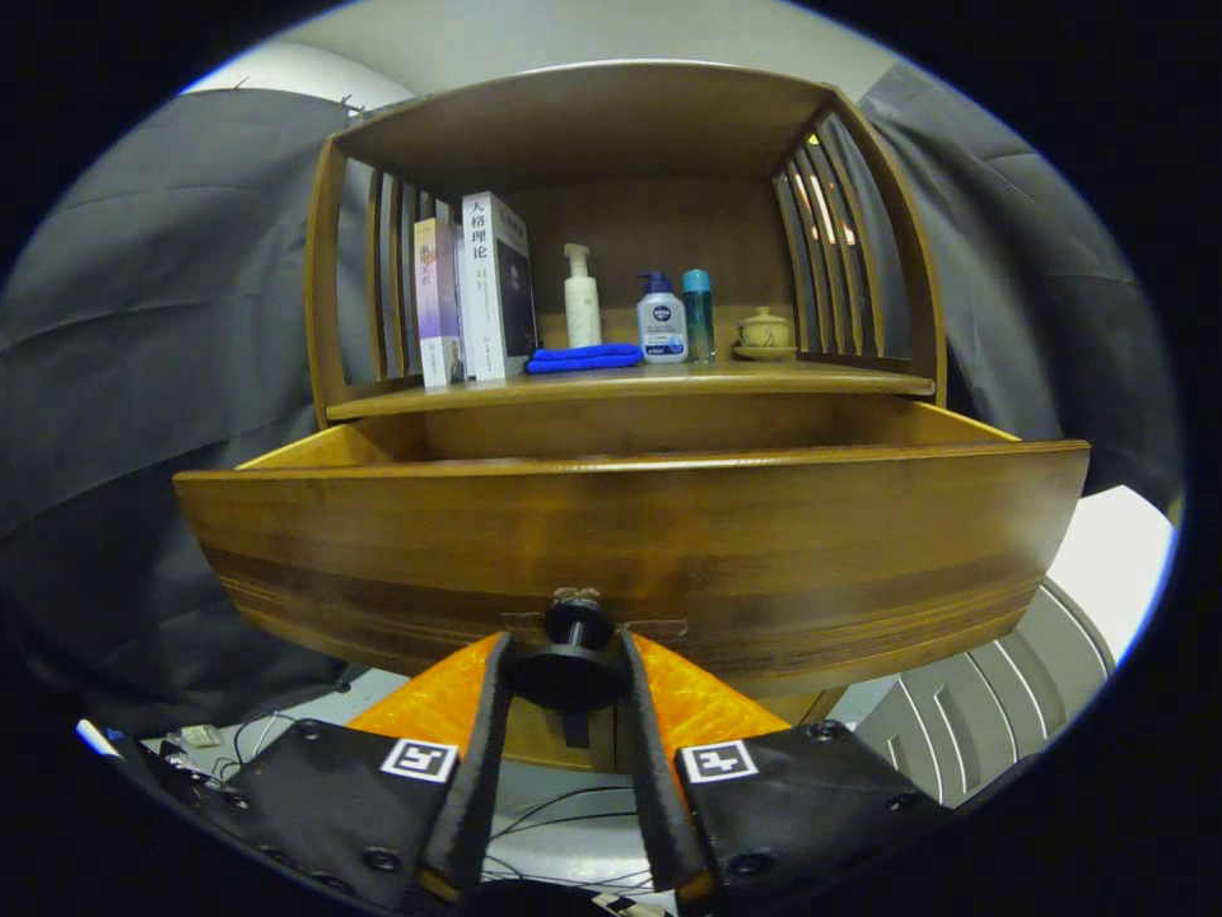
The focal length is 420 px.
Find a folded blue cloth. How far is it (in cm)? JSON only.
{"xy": [587, 362], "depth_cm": 45.2}
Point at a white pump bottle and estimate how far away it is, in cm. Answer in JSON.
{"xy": [581, 299], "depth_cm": 48.4}
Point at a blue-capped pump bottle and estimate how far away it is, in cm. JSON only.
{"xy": [662, 321], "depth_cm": 47.0}
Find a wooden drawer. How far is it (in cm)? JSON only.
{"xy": [630, 535], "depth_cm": 14.1}
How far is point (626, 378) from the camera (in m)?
0.287
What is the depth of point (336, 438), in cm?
32.9
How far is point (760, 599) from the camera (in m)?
0.143
